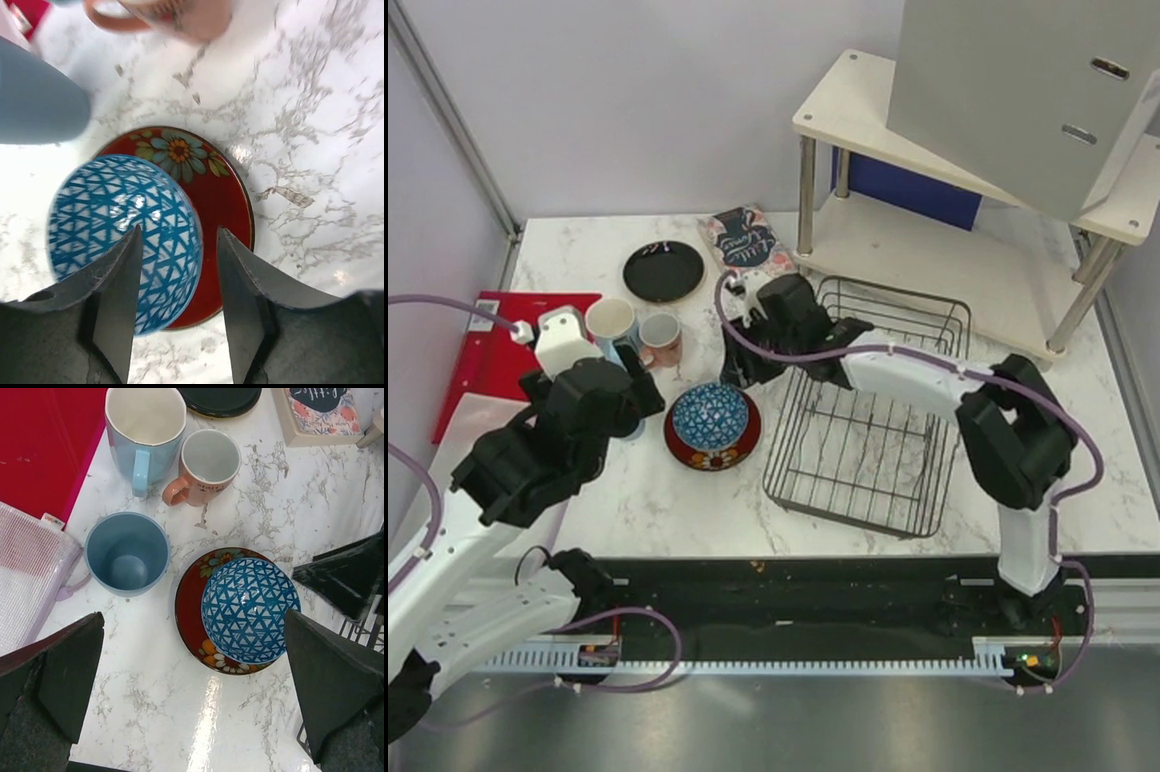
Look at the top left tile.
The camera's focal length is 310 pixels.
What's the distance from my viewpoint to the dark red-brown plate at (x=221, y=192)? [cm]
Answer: It's about 22.9 cm away.
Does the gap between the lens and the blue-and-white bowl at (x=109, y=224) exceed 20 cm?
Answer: Yes.
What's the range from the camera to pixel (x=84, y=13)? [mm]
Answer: Maybe 285 mm.
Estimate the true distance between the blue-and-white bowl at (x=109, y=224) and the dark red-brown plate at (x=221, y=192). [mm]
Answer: It comes to 91 mm.
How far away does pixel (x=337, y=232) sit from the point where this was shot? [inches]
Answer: Estimated at 8.4 in.
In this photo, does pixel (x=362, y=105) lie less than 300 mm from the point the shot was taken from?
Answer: Yes.
